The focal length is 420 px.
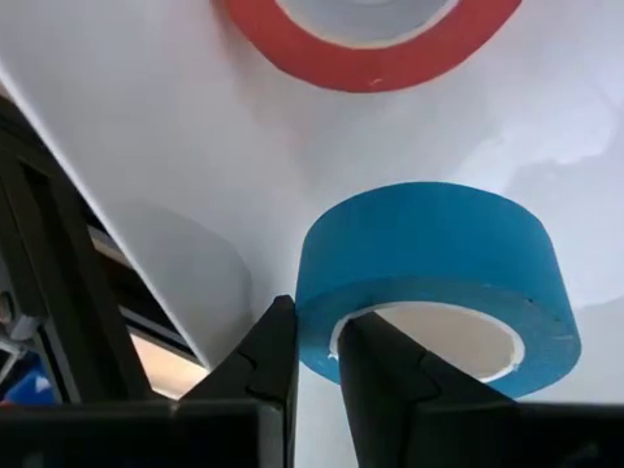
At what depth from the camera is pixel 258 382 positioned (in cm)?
6.3

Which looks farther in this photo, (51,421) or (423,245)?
(423,245)

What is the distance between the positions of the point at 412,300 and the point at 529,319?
0.083ft

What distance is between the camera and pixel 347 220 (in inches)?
3.79

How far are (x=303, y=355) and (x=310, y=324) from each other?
15 mm

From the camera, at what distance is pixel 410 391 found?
0.207ft

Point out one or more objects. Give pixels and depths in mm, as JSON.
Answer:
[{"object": "blue tape roll", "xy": [436, 281], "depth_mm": 84}]

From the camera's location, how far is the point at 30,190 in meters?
0.125

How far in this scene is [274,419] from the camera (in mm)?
51

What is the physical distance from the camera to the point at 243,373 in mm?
66

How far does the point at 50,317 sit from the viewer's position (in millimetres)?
109

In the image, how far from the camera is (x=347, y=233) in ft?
0.309

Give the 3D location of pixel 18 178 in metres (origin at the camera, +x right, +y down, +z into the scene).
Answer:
(-0.092, -0.017, 0.123)

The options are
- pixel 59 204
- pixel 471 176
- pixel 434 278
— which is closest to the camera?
pixel 434 278

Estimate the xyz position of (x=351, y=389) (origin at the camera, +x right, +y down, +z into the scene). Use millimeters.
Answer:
(8, 33, 91)

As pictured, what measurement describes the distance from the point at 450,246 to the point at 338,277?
23 mm

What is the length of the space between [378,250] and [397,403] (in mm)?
32

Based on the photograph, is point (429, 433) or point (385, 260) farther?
point (385, 260)
